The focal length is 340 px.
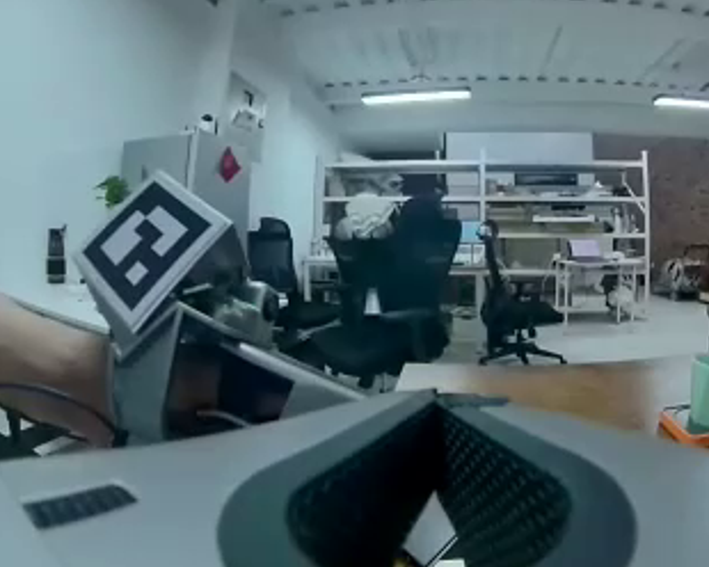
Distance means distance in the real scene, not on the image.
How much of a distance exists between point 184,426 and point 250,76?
280.0 centimetres

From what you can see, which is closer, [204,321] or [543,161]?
[204,321]

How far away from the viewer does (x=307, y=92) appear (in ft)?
10.599

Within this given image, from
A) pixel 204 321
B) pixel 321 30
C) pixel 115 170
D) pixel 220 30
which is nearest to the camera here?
pixel 204 321

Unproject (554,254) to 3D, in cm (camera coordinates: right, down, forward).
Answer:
(208.2, -25.1, 321.8)

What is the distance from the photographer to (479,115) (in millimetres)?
3391

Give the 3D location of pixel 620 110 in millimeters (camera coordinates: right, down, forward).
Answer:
(3021, -1934, 2873)

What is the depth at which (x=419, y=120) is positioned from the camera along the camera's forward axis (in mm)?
3585

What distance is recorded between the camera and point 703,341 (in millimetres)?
1942

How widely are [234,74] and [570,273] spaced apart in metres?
3.594

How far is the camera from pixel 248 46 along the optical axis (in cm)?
223.0

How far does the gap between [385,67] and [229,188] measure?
2.329 meters

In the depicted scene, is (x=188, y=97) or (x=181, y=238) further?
(x=188, y=97)

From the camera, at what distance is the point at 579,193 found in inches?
122.94

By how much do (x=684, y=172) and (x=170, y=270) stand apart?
511.4 centimetres

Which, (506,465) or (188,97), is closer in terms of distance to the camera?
(506,465)

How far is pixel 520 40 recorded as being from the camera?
7.588ft

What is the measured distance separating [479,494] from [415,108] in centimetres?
409.2

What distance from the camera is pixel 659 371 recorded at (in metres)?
0.512

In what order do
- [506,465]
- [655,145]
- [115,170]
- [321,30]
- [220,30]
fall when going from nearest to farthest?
[506,465] < [115,170] < [220,30] < [321,30] < [655,145]

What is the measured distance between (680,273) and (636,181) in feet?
4.595

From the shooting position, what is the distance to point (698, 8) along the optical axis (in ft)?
4.325

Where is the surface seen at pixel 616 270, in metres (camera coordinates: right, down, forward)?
(2.679, -0.041, 2.937)
